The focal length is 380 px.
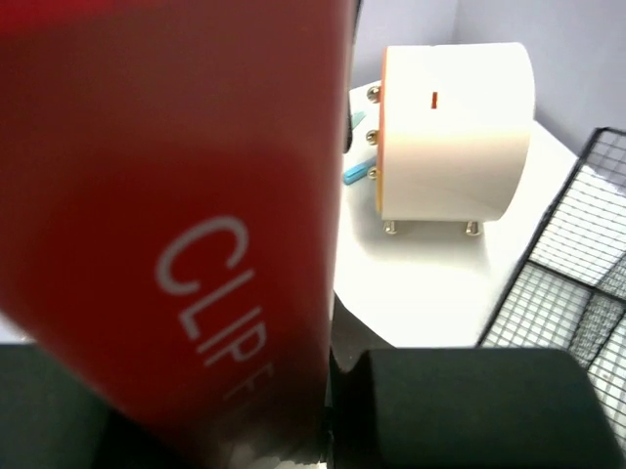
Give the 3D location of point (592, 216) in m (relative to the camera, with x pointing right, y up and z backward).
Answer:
(0.440, 0.038, -0.598)

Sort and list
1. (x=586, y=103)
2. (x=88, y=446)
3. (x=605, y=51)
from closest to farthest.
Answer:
(x=88, y=446), (x=605, y=51), (x=586, y=103)

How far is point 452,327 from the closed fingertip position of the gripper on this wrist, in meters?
0.443

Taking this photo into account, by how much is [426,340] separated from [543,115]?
517 mm

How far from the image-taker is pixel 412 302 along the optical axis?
22.08 inches

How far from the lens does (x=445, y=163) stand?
45.5cm

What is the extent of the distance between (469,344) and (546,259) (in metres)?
0.179

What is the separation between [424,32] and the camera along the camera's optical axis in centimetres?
87.6

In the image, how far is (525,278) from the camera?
55.2 centimetres

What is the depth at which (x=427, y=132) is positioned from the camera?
17.51 inches

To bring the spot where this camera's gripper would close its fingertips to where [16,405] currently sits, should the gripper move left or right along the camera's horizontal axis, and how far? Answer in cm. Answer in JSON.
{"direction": "left", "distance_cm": 1.8}

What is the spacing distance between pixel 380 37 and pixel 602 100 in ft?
1.510

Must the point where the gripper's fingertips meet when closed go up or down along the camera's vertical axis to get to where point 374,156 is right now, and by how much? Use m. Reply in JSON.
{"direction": "up", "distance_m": 0.177}

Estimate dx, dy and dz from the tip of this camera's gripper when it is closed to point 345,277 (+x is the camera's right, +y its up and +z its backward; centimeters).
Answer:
(5.7, -4.1, -45.1)

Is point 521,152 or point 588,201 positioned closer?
point 521,152

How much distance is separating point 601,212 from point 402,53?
411mm

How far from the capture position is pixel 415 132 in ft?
1.467

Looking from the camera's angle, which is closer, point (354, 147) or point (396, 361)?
point (396, 361)

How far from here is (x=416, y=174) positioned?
1.544 ft

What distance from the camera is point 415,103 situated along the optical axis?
44.5cm

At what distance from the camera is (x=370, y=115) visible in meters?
0.814

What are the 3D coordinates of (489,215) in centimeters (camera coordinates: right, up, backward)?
(23.9, 3.4, -51.6)

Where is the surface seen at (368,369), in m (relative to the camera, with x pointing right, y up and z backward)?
(0.005, -0.011, -0.033)

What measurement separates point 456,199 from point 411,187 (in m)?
0.063

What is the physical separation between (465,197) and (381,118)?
0.148m

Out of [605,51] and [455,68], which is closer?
[455,68]

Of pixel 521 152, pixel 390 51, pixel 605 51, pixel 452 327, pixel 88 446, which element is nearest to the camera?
pixel 88 446
